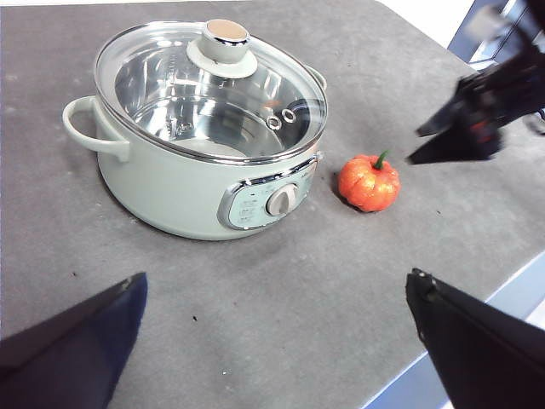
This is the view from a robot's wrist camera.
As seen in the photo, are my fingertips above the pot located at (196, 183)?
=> Nope.
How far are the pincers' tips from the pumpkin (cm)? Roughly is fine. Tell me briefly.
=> Roughly 39 cm.
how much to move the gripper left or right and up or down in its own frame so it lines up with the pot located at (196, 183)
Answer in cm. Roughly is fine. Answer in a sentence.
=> Move the gripper 7 cm to the left and 3 cm down.
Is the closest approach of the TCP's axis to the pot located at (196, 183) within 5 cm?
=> nope
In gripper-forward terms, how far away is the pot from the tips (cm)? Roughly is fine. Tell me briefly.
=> 22 cm more.
